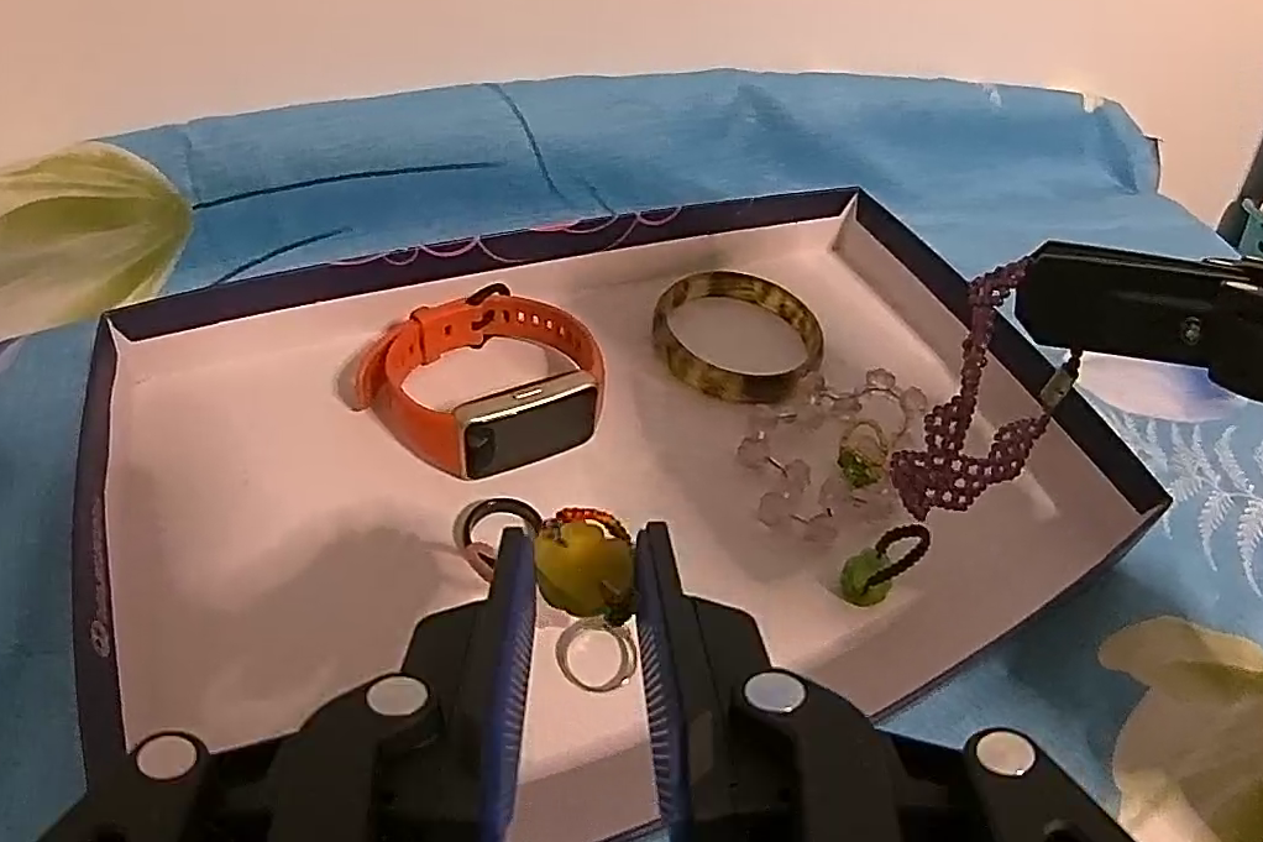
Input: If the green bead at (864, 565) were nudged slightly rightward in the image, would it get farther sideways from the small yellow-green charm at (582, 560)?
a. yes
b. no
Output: a
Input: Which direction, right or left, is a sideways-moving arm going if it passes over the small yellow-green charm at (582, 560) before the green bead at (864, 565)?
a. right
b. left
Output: a
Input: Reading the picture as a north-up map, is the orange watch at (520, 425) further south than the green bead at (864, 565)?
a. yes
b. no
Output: b
